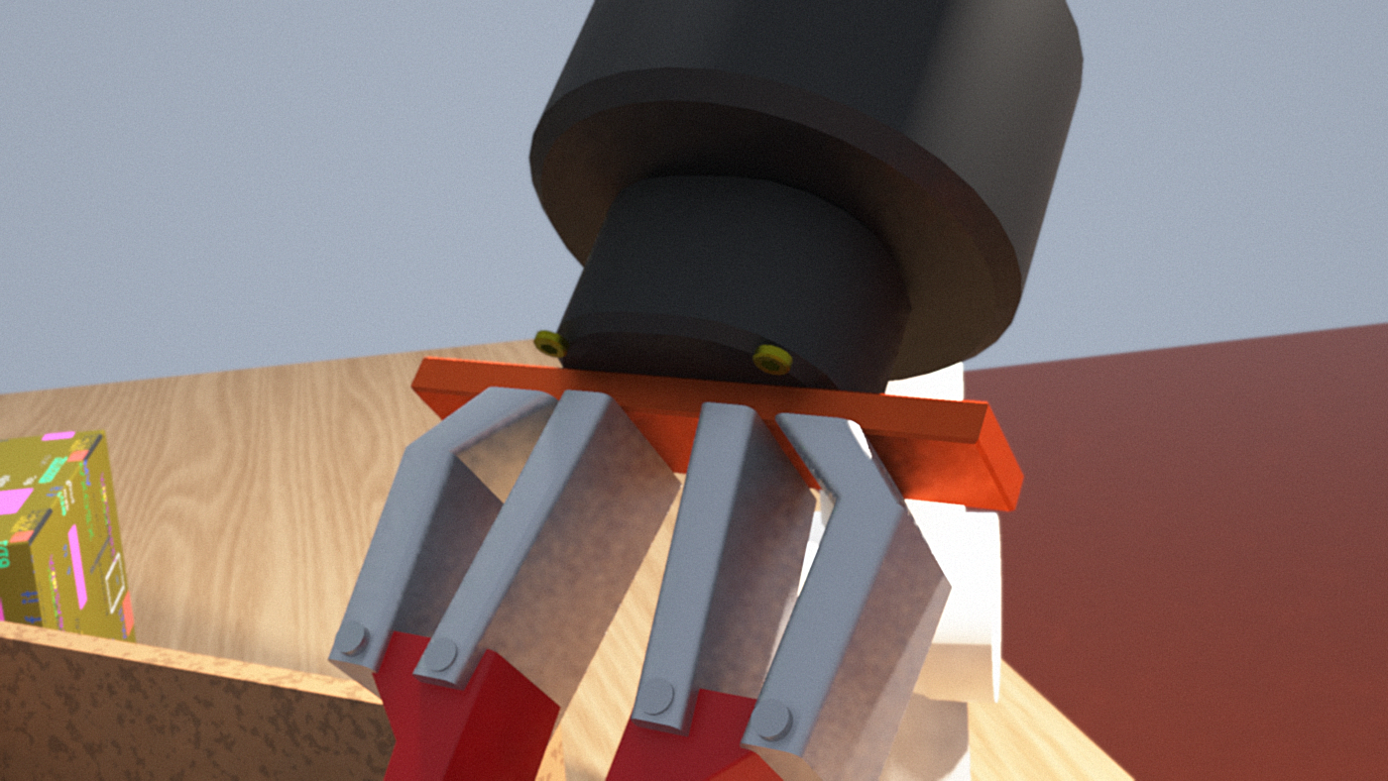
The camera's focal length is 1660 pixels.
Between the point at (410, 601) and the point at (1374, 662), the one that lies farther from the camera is the point at (1374, 662).
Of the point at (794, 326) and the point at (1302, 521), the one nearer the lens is the point at (794, 326).
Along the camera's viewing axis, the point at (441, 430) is 23.1 cm out.
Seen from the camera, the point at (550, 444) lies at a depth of 22.1 cm.
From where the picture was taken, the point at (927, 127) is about 21.3 cm away.
